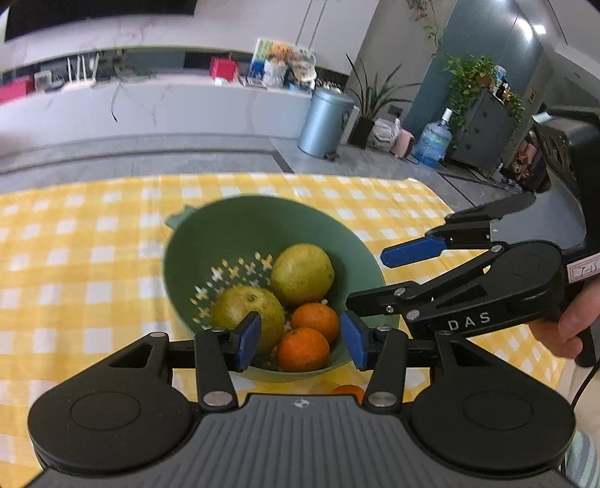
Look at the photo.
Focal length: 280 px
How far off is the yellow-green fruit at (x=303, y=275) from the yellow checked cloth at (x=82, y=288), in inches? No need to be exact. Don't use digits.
Nine inches
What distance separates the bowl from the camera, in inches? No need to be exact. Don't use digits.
Twelve inches
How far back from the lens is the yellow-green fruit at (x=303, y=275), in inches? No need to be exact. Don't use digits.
Eleven inches
